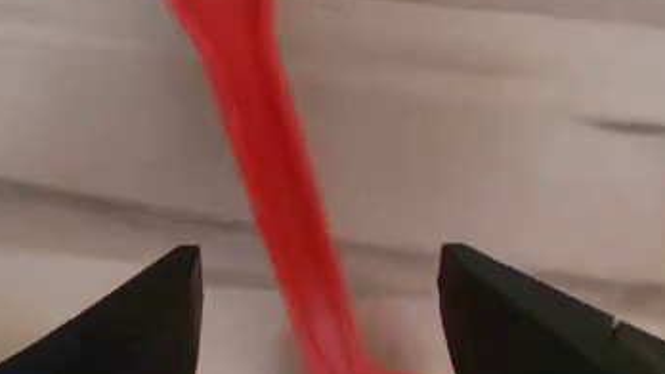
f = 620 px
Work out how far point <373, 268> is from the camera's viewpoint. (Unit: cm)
The camera is 15.4 cm from point <373, 268>.
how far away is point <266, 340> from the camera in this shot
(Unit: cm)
That's 15.7 cm.
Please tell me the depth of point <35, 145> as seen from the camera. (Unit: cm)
Somewhere near 13.4 cm.
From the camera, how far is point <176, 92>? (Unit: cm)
13.4 cm, roughly.
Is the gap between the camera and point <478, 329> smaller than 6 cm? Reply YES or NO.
NO.
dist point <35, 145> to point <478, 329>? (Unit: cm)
That's roughly 10.2 cm.
